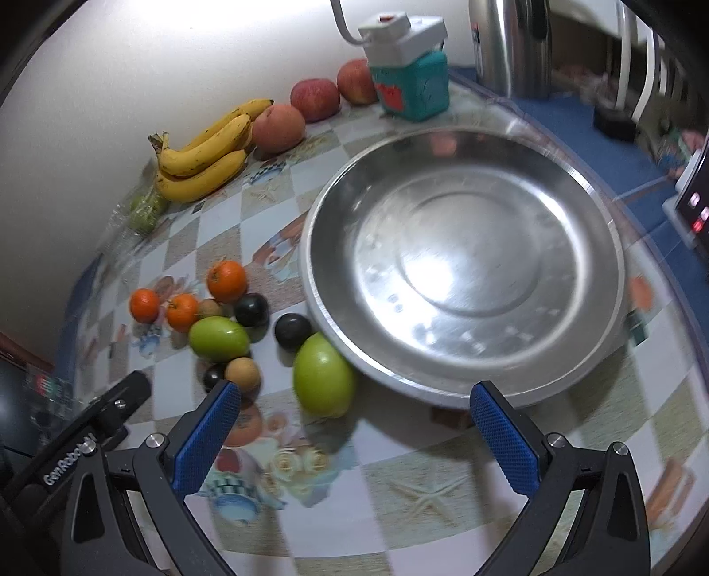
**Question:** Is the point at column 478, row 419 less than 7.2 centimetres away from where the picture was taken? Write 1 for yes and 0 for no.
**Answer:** 0

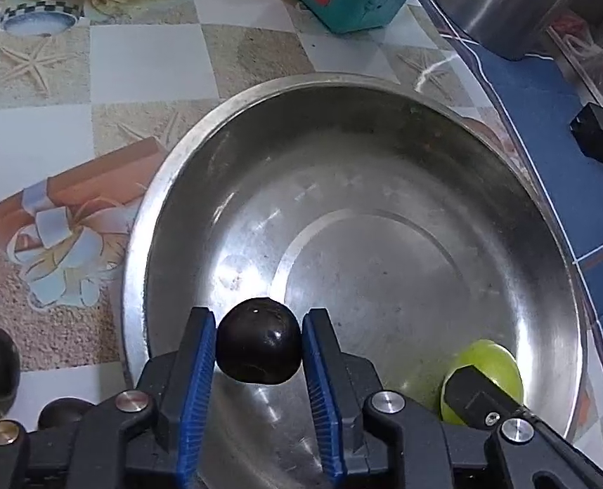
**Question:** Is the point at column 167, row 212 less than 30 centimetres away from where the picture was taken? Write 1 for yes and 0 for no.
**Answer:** 1

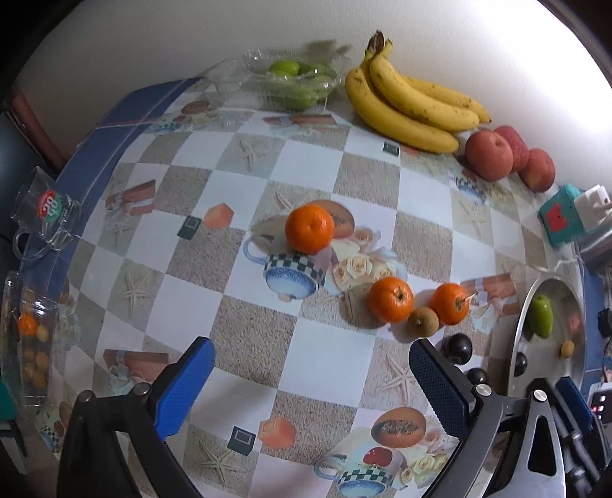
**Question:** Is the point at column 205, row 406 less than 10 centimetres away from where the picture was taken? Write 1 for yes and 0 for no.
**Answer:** 0

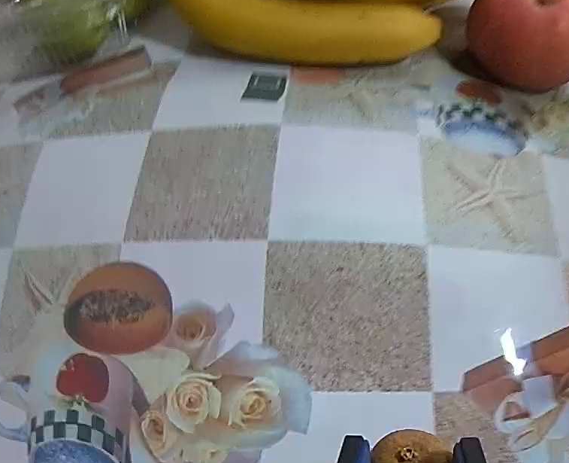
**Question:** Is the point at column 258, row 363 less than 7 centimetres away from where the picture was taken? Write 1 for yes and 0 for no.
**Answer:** 0

